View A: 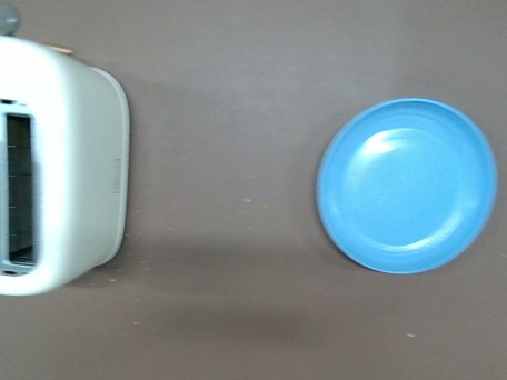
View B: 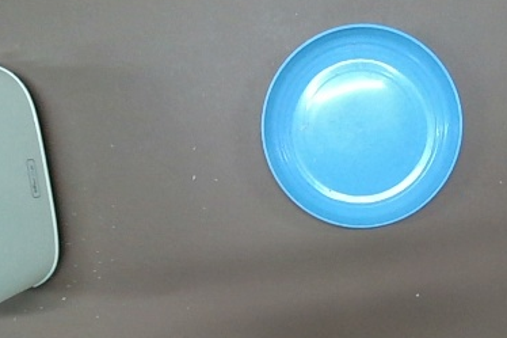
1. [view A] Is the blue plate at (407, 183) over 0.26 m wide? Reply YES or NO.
NO
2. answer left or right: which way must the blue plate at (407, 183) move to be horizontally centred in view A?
Left
